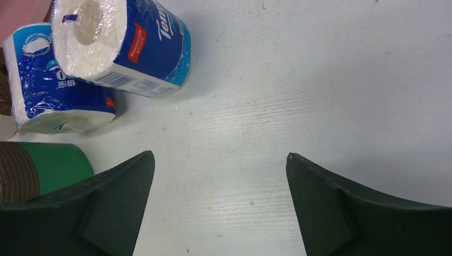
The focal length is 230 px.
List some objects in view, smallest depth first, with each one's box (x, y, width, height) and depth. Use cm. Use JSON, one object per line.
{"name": "blue toilet paper roll", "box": [52, 0, 139, 96], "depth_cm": 20.8}
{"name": "blue toilet paper roll", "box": [3, 23, 113, 111], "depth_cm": 25.0}
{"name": "brown object", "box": [0, 142, 39, 61], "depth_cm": 26.4}
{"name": "green cylindrical container", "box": [0, 142, 93, 61], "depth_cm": 27.5}

